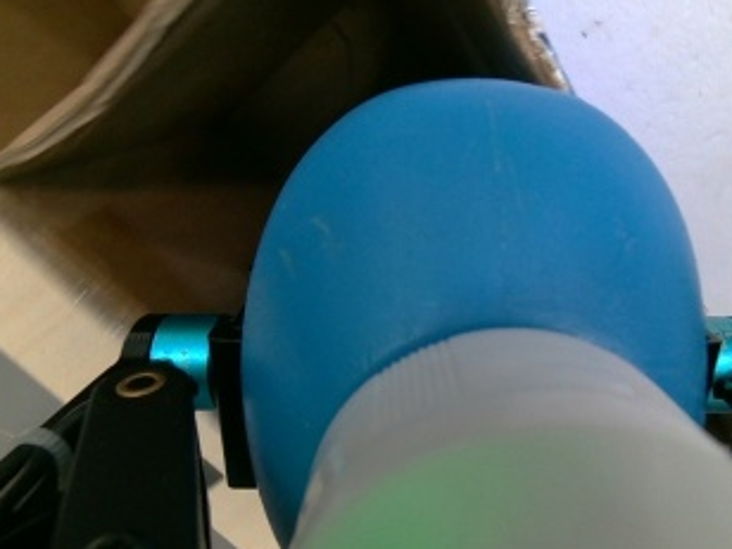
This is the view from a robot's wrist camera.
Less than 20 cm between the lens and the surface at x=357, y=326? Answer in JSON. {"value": true}
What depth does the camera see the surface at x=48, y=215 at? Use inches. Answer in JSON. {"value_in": 4.3}
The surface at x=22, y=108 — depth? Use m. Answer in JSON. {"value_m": 0.128}
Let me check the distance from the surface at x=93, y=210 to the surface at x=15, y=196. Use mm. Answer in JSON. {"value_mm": 19}
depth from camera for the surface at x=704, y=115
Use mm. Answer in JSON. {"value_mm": 241}
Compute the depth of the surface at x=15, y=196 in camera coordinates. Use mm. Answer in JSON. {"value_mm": 103}
